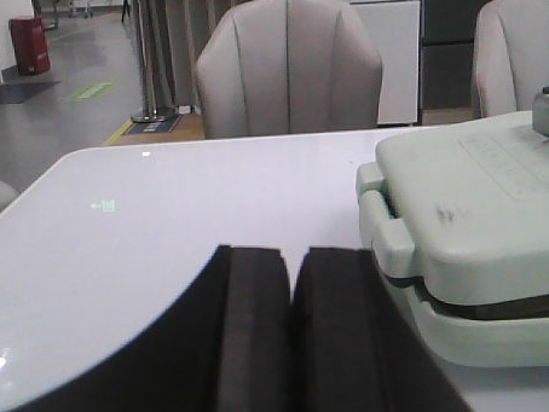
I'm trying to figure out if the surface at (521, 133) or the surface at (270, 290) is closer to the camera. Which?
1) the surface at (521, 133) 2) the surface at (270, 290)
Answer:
2
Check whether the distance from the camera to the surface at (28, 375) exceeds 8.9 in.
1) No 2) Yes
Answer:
2
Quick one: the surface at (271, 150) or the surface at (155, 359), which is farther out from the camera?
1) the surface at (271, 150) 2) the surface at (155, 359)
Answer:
1
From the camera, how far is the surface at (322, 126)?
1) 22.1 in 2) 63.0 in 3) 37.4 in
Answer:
2
